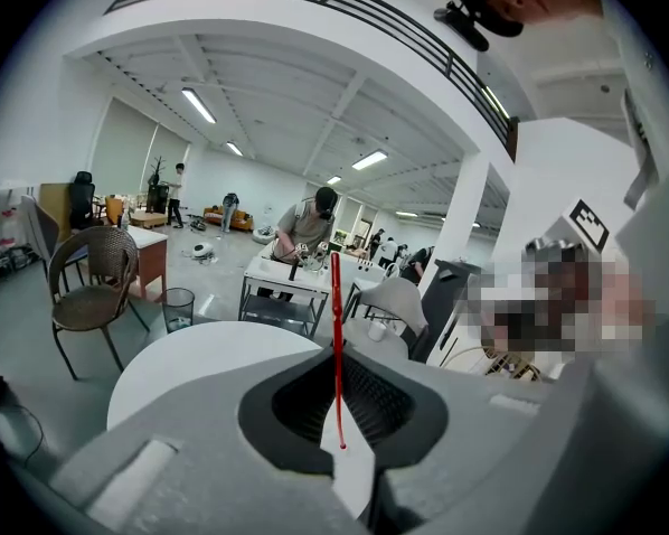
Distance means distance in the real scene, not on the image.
Q: For the log: distance between point (407, 210) and point (426, 191)?
A: 0.84 metres
Q: In terms of distance from the camera, by what margin does point (426, 191) exceed point (314, 127)?
A: 1.17 metres
Q: How far away does point (407, 210) sit from the point where this was shot?
A: 4.51 metres
Q: How far away does point (398, 312) sit from the point where this was shot?
A: 1.15 metres
Q: Which one is closer up, point (233, 302) or point (215, 274)?
A: point (233, 302)
Q: Length of the straight line joining point (432, 227) and point (314, 127)?
A: 4.00 metres
